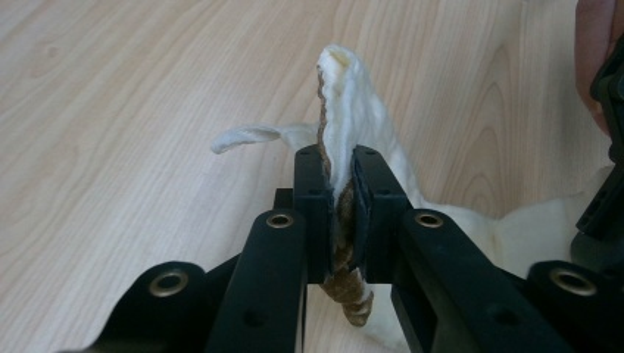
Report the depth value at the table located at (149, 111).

I'd estimate 0.206 m.

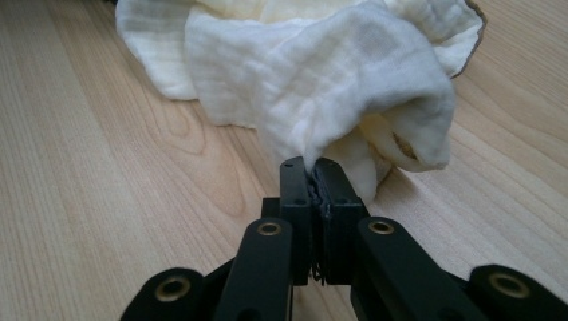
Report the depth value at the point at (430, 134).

I'd estimate 0.082 m.

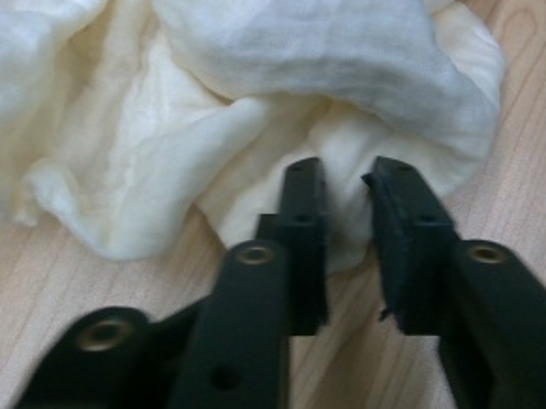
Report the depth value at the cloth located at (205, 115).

I'd estimate 0.106 m.

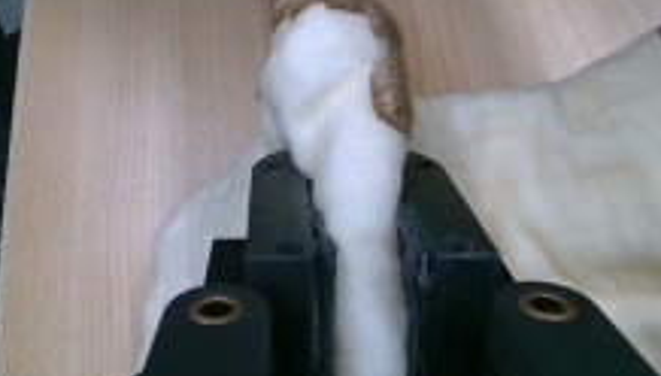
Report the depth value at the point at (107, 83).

I'd estimate 0.202 m.

